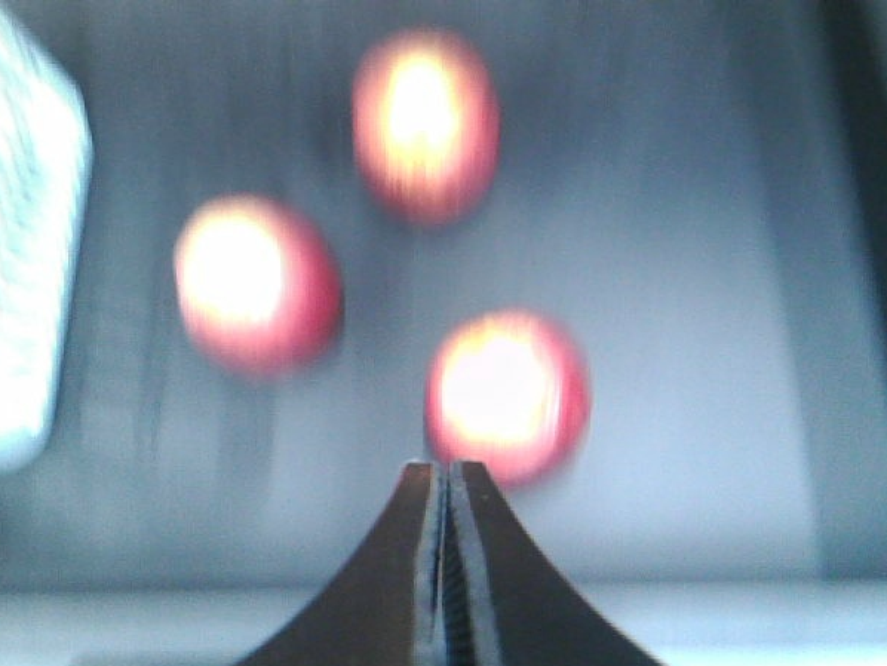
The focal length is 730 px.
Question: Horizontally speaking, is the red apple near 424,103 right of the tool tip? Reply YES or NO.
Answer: NO

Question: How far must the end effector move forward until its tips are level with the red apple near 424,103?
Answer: Around 281 millimetres forward.

